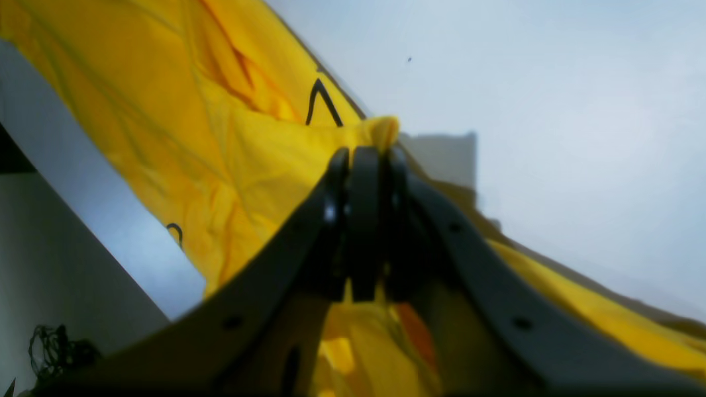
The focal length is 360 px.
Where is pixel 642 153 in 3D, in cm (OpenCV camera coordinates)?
(10.8, -1.7, 12.8)

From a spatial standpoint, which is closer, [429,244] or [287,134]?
[429,244]

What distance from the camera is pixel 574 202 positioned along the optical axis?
0.142 m

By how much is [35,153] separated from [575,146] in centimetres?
39.8

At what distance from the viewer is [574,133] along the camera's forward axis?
5.40 inches

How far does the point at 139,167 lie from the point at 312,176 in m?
0.140

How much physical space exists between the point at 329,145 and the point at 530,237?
98mm

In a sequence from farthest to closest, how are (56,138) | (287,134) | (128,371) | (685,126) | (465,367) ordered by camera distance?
1. (56,138)
2. (287,134)
3. (685,126)
4. (465,367)
5. (128,371)

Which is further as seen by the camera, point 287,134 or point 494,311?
point 287,134

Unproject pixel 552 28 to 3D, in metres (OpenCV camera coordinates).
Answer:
(0.077, -0.066, 0.134)

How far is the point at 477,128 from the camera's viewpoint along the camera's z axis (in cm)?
15.3

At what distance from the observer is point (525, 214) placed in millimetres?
151

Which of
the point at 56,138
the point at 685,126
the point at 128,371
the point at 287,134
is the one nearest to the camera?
the point at 128,371

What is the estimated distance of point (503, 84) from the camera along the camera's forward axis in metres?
0.146

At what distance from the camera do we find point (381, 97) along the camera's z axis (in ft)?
0.558

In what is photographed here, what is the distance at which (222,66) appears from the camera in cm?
19.7

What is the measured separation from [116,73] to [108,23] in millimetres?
32

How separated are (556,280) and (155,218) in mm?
250

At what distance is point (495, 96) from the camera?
14.8cm

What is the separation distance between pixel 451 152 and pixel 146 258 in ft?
0.767

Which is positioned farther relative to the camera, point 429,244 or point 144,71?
point 144,71

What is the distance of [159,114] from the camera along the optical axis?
0.689 feet

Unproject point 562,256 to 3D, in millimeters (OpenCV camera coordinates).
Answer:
(89, 24, 148)
